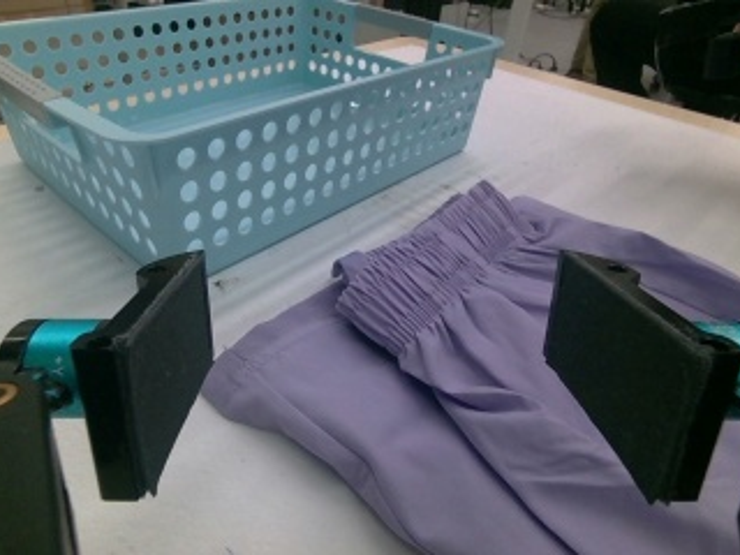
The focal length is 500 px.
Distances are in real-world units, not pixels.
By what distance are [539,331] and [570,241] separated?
0.278ft

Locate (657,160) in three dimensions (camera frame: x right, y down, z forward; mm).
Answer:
(242, -99, 439)

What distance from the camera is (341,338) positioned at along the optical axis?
0.214 m

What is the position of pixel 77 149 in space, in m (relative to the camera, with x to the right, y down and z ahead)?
(-0.136, -0.060, 0.224)

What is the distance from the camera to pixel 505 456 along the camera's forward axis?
0.534 ft

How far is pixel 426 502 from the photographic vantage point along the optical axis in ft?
0.512

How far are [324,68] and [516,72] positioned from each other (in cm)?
27.1

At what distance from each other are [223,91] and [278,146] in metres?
0.226

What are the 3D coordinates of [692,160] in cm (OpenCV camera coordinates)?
(27.5, -10.0, 44.6)

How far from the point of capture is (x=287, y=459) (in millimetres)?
179

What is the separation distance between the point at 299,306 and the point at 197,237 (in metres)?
0.058

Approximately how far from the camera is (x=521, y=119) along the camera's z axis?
1.592ft

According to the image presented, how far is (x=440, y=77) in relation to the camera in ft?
1.047

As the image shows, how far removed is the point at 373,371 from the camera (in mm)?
202

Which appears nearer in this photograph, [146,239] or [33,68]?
[146,239]

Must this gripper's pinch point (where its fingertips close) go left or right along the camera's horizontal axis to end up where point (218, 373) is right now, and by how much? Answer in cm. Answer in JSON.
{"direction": "left", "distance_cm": 6.3}

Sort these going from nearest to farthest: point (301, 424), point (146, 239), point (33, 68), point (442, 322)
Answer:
point (301, 424), point (442, 322), point (146, 239), point (33, 68)

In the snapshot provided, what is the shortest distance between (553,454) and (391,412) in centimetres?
5.4

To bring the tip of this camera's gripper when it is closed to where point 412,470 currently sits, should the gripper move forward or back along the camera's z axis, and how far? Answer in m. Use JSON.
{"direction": "forward", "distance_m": 0.049}

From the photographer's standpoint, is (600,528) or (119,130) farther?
(119,130)

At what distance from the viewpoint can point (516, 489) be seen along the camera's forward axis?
15.6 centimetres

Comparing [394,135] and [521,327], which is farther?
[394,135]

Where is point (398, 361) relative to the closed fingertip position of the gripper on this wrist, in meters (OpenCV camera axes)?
(0.010, 0.027, 0.093)

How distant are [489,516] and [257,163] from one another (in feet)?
0.573

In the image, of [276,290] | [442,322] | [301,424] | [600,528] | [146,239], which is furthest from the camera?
[276,290]

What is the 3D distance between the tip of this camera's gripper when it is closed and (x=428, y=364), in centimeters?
8.1

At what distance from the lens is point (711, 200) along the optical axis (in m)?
0.387
